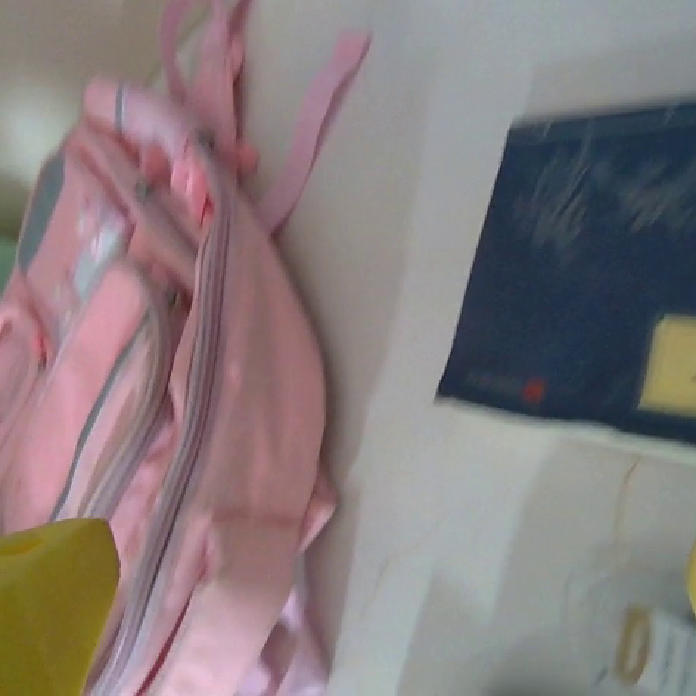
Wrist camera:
To reach the book from the image centre, should the gripper move towards or away from the image's left edge? Answer: Away from
Does the left half of the photo contain more or less of the book than the right half? Answer: Less
